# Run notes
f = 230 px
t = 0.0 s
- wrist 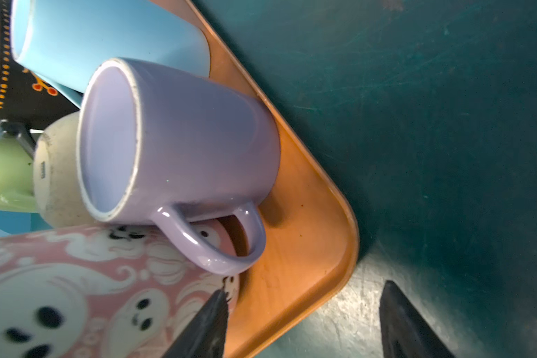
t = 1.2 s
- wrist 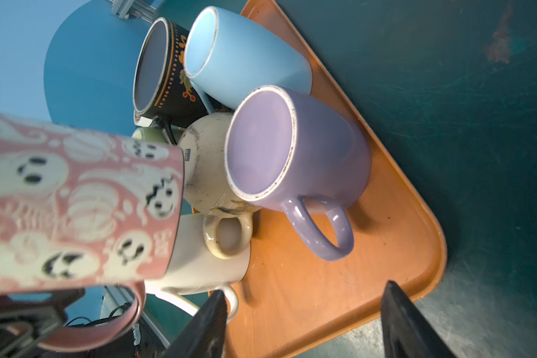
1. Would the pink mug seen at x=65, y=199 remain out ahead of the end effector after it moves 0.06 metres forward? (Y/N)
N
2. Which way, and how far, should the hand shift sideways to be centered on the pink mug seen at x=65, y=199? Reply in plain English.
The side-to-side move that centers the gripper on the pink mug seen at x=65, y=199 is 0.115 metres left.
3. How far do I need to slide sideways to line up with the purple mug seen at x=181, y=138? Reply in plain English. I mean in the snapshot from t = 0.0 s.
Measured sideways from the fingers, the position of the purple mug seen at x=181, y=138 is 0.049 metres left.
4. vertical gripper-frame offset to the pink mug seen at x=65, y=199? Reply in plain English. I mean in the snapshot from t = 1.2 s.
Seen from the wrist camera, the pink mug seen at x=65, y=199 sits off the gripper axis vertically, at 0.019 metres up.
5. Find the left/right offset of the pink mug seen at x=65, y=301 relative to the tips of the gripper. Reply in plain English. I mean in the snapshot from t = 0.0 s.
The horizontal offset in the image from the tool tip to the pink mug seen at x=65, y=301 is 0.085 metres left.
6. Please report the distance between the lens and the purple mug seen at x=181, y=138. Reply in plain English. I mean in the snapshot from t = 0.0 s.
The distance from the camera to the purple mug seen at x=181, y=138 is 0.105 metres.
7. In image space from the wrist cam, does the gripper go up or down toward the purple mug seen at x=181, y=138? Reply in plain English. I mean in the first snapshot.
To point right at the purple mug seen at x=181, y=138, the image-frame shift for the gripper is up.
